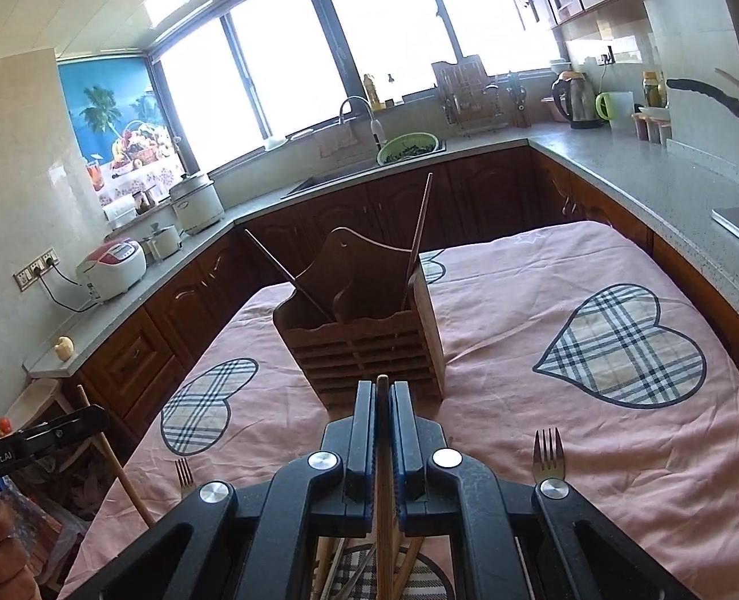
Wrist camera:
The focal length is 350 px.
- camera-nearest of the counter @ x=656, y=193 and pixel x=169, y=132: the counter @ x=656, y=193
- more distant: pixel x=284, y=173 or pixel x=432, y=443: pixel x=284, y=173
- depth difference (pixel x=204, y=184 farther than pixel x=523, y=206): 1 ft
